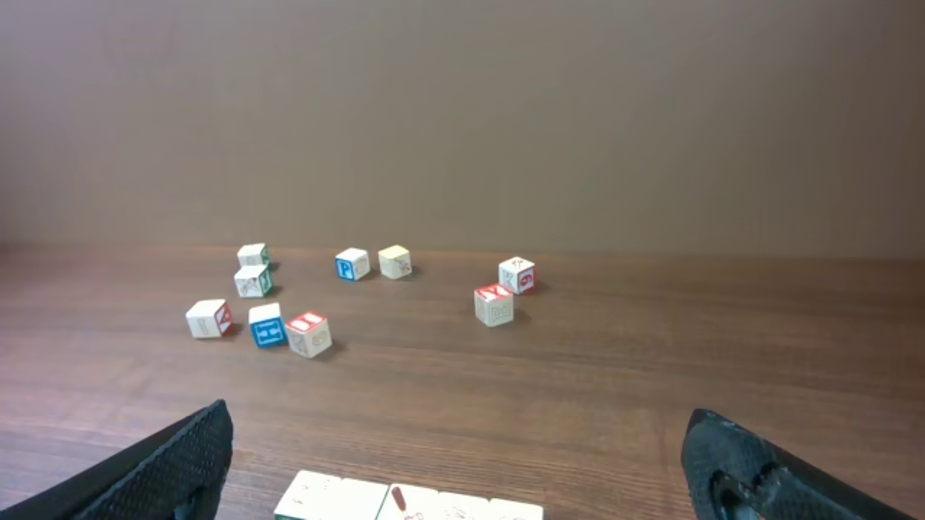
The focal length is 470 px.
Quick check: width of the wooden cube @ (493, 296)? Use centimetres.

3.6 cm.

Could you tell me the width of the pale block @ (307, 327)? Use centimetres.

4.3 cm.

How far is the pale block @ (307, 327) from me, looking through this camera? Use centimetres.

44.0 cm.

